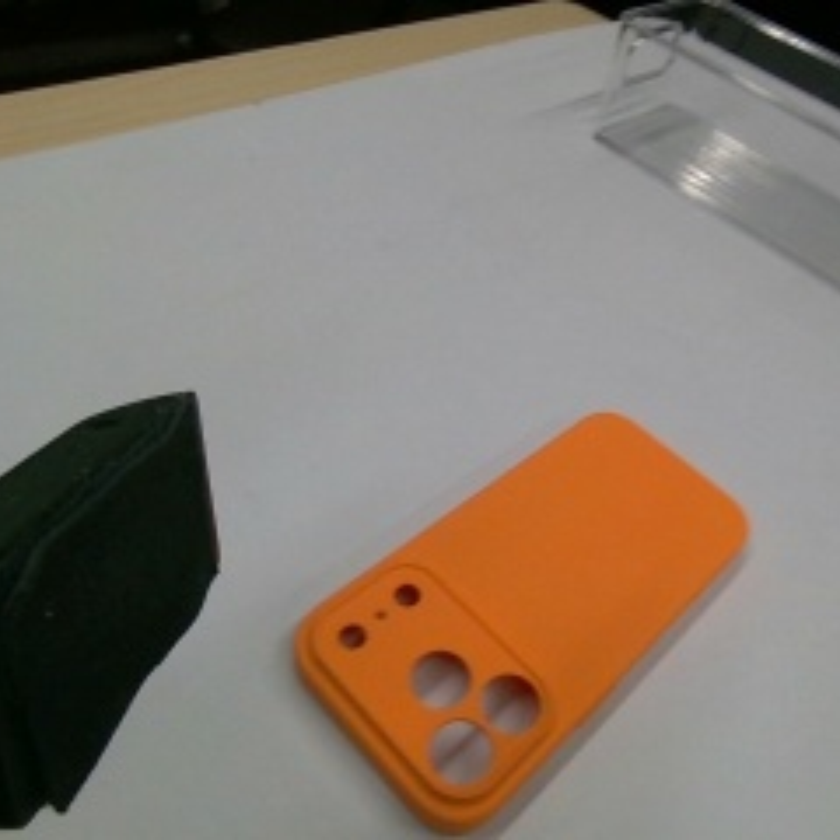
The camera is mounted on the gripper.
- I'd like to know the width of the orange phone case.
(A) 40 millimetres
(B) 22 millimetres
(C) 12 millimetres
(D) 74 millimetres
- D
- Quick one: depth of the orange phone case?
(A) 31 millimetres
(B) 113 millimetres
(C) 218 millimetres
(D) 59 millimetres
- C
